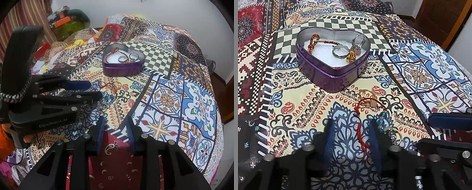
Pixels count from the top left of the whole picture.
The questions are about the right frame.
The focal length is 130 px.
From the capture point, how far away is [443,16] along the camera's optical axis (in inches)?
49.62

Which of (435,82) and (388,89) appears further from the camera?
(435,82)

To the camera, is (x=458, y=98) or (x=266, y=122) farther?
(x=458, y=98)

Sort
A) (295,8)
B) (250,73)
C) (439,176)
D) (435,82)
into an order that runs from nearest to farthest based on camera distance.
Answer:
(439,176) < (250,73) < (435,82) < (295,8)

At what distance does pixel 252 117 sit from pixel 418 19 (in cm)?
229.9

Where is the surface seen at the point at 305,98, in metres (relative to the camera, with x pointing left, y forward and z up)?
(0.053, 0.138, -0.004)

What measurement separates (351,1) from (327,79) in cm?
57.3

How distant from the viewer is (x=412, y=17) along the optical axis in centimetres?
179.4

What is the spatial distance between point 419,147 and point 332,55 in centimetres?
13.9

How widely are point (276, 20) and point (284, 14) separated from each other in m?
0.039

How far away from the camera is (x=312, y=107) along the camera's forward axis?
5.20 inches

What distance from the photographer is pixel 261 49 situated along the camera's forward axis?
0.169 meters

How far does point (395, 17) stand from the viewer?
52.2 cm

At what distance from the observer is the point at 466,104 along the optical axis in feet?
0.469

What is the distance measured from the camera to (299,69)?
16.5 cm

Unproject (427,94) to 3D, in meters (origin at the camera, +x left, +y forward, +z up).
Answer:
(-0.103, 0.169, 0.000)

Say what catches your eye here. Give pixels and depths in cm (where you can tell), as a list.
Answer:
- red cord bracelet (363, 121)
- gold ring (392, 133)
- purple heart-shaped tin (328, 78): 13.2 cm
- bedspread (428, 71): 20.8 cm
- beaded bracelet (316, 39)

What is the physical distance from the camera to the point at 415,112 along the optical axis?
14.3 cm
